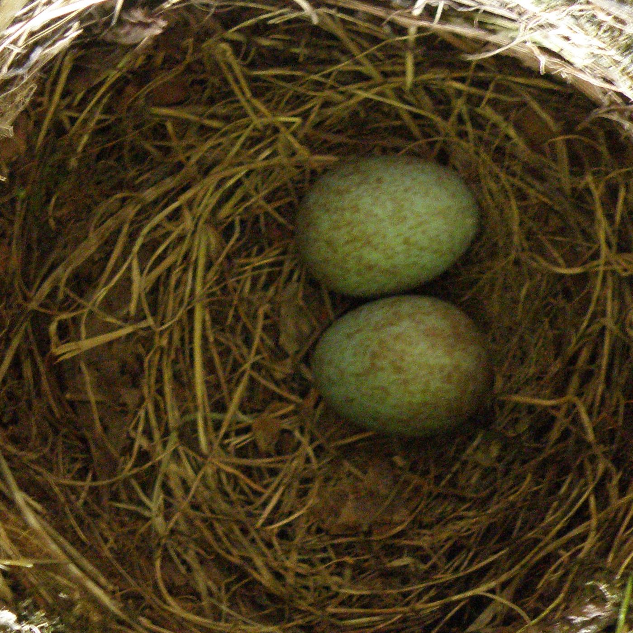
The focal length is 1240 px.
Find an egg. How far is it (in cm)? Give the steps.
Location: (384, 224)
Edges: (295, 244), (475, 204)
Apparent span = √((475 - 295)² + (244 - 204)²) = 184 px
Real span ≈ 2.9 cm
Distance = focal length · real span / apparent span = 1240 · 2.9 / 184 = 19.5 cm
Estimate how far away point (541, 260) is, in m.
0.199
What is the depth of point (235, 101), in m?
0.203
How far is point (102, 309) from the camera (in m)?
0.201
